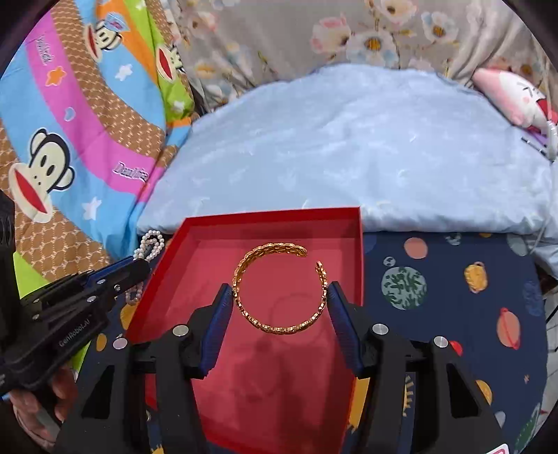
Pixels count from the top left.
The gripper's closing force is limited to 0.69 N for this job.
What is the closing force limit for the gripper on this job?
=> 0.69 N
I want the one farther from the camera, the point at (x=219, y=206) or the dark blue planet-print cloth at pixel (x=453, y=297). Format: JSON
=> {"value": "point at (x=219, y=206)"}
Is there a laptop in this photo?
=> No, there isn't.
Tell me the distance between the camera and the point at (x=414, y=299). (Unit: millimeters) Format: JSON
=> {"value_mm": 181}
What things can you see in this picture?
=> A black gripper holding a gold bangle, an open red box, a string of pearly beads, a light blue cover, a planet-print cloth and colourful cartoon fabric.
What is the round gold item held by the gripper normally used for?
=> Wearing as jewellery
